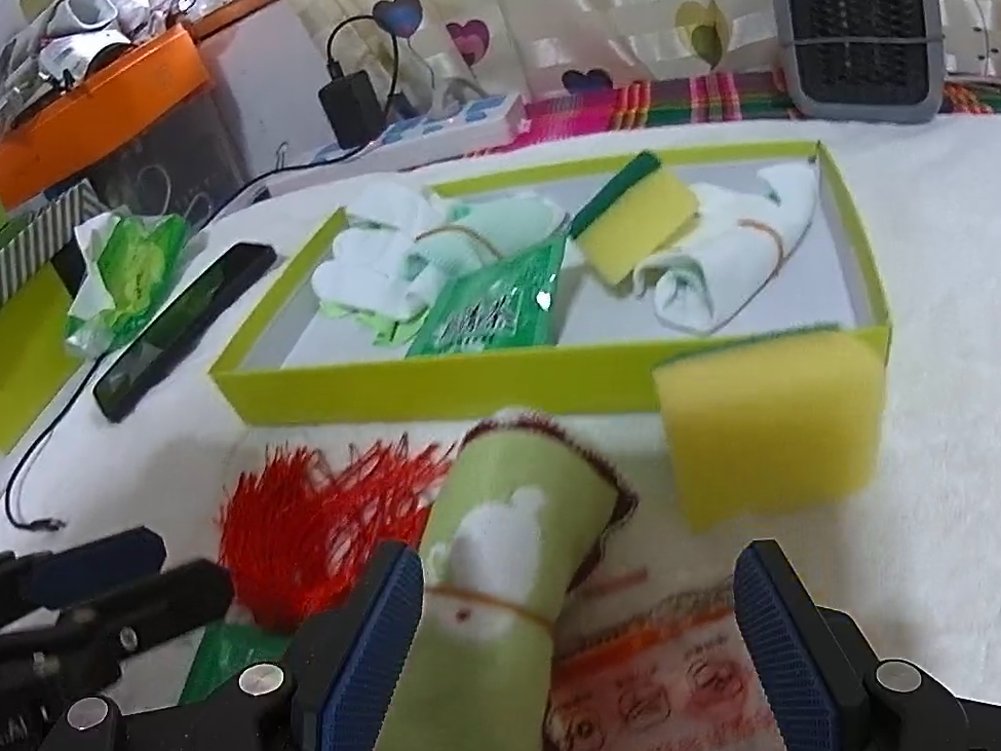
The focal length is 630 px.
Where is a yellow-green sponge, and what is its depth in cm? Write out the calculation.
Location: (639, 212)
Opposite edges: (588, 266), (677, 178)
Span in pixels = sqrt((677 - 588)**2 + (266 - 178)**2) = 125 px
Real span ~ 4.9 cm
Depth = focal length * real span / span in pixels = 630 * 4.9 / 125 = 24.7 cm
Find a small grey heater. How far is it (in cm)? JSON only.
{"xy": [857, 23], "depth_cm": 33.5}
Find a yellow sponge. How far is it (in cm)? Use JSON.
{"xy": [767, 416], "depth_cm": 15.4}
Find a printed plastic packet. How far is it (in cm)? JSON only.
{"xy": [669, 718], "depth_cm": 13.0}
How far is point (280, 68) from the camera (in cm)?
57.2
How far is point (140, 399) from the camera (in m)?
0.329
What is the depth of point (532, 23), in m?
0.502
